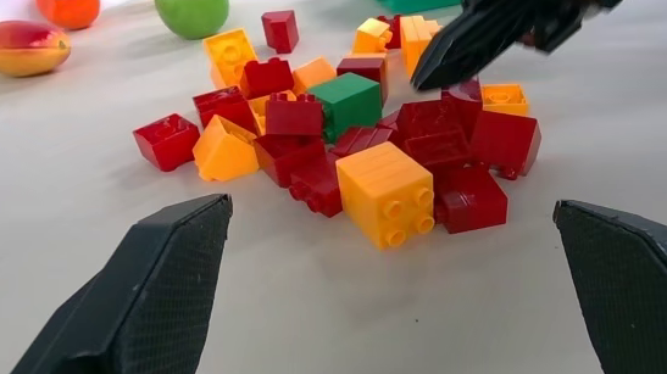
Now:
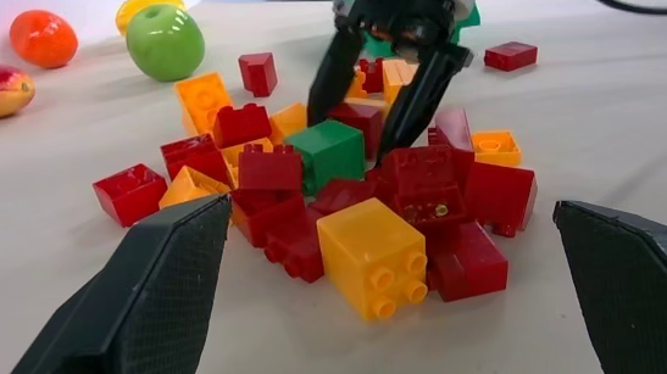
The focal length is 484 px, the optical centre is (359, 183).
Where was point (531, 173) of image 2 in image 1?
[533, 121]
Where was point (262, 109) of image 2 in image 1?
[285, 63]
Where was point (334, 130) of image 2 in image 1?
[353, 82]
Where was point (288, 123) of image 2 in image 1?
[310, 76]
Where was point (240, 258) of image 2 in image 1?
[267, 197]
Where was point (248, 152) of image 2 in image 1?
[273, 101]
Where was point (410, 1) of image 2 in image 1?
moved
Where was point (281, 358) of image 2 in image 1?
[304, 279]
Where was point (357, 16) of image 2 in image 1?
moved
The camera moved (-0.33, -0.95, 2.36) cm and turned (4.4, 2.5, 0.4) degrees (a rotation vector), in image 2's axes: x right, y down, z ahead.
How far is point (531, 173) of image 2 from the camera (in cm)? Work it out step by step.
In image 1: (533, 121)
Lens distortion: small
Corrected for the turn = (533, 121) rotated by (-4.4, -2.5, -0.4) degrees = (508, 158)
Parallax in x = 508 − 531 = -23 px
Pixels from centre = 508 − 359 = 149 px
Depth = (focal length × move right − pixels from centre × move ahead) ÷ parallax = (484 × (-0.33) − 149 × 2.36) ÷ (-23) = (-159.72 − 351.64) ÷ (-23) = -511.36 ÷ (-23) = 22.2 cm
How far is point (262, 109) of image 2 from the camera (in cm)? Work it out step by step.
In image 1: (285, 63)
Lens distortion: small
Corrected for the turn = (285, 63) rotated by (-4.4, -2.5, -0.4) degrees = (264, 102)
Parallax in y = 102 − 109 = -7 px, too small to triangulate
Depth by eye ≈ 31.1 cm
